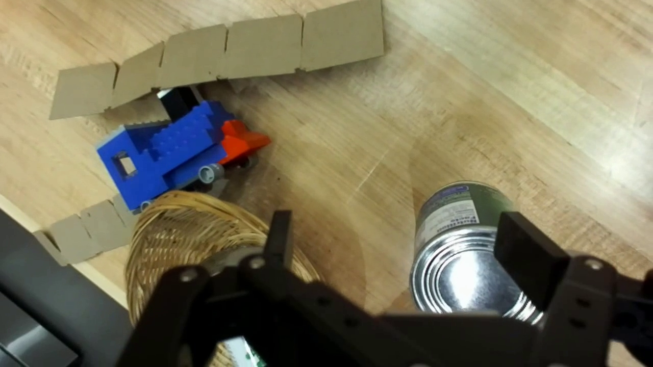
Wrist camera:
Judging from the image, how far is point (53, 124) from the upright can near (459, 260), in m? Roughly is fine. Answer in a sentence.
A straight line from point (53, 124) to the upright can near (459, 260) would be 0.35 m long.
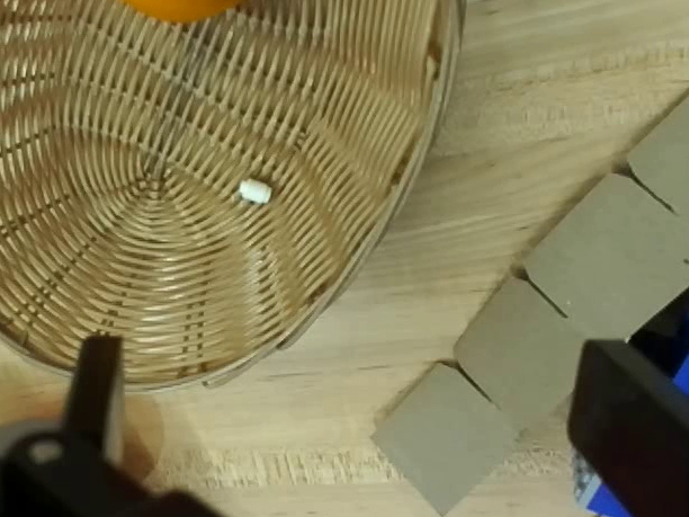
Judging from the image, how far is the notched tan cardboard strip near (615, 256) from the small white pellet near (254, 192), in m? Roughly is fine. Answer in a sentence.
A straight line from the notched tan cardboard strip near (615, 256) to the small white pellet near (254, 192) would be 0.13 m long.
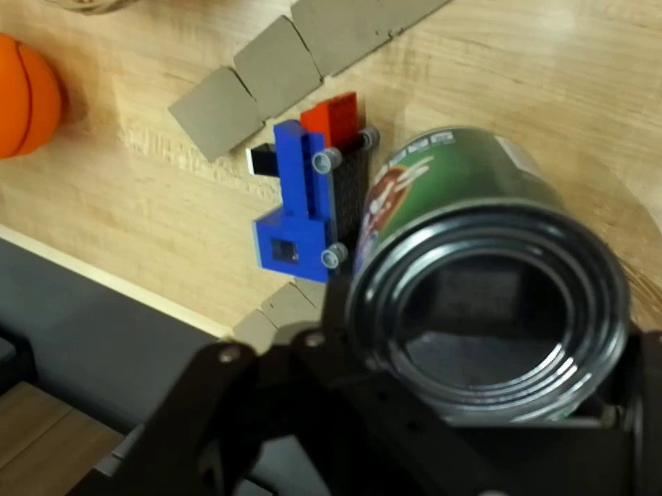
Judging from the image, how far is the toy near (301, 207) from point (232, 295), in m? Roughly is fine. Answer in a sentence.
A straight line from the toy near (301, 207) to point (232, 295) would be 0.16 m long.
